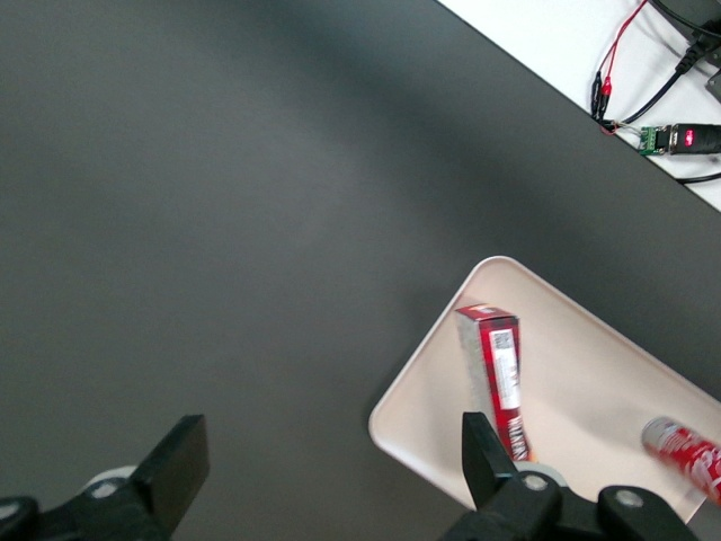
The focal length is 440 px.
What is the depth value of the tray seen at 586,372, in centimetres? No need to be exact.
~51cm
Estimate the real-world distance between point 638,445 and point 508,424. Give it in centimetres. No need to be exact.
~23cm
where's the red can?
The red can is lying in the pale tray, to the right of the red and white box.
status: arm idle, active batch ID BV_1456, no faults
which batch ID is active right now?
The active batch ID is BV_1456.
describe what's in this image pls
A pale tray holding a red and white box and a red can sits on a dark grey surface, with black gripper parts at the bottom and cables and a small green circuit board on a white area at the top right.
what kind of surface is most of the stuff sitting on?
It's a plain, smooth dark grey surface.
